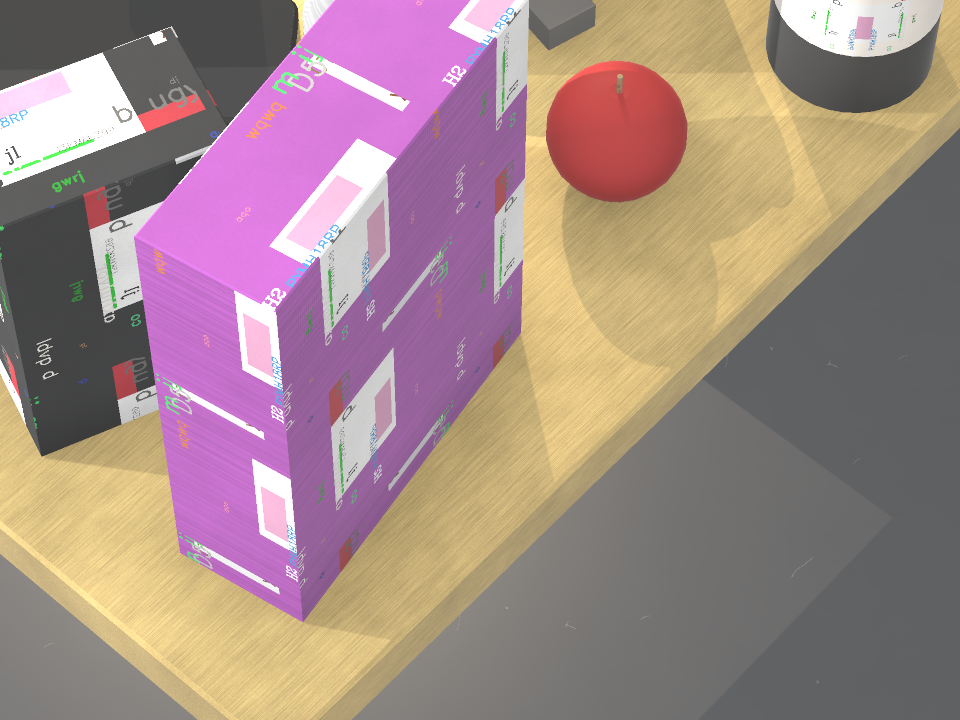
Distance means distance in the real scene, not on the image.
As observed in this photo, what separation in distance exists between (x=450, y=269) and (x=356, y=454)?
81 mm

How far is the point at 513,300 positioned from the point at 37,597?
896 millimetres

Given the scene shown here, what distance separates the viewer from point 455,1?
47.54 inches

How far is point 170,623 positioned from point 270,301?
0.752 ft

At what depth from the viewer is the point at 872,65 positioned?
143.3 centimetres

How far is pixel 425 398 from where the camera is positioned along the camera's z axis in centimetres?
132.1

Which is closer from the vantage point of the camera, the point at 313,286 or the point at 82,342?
the point at 313,286

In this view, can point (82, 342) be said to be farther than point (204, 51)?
No

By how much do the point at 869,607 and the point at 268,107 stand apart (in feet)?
3.569

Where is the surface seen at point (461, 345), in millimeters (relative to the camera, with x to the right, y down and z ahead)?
(-8, -6, 1330)

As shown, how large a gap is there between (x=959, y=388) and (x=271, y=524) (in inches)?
43.21

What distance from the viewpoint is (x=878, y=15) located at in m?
1.404

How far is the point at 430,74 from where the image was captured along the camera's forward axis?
118.9cm

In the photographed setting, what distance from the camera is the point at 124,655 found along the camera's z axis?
133.7 cm

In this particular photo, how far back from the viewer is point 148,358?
1.339 m

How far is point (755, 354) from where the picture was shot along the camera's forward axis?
2.294 meters

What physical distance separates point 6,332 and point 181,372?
0.129 metres

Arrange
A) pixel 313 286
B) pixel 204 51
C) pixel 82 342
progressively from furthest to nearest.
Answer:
pixel 204 51 > pixel 82 342 > pixel 313 286

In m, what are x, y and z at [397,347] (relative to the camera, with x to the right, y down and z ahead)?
(-0.032, -0.005, 1.262)

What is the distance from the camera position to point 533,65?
1476 millimetres

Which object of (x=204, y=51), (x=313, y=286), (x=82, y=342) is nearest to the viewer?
(x=313, y=286)

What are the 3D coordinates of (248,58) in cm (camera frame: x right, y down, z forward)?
(-10.4, -13.5, 146.7)

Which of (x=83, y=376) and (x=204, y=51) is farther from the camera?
(x=204, y=51)
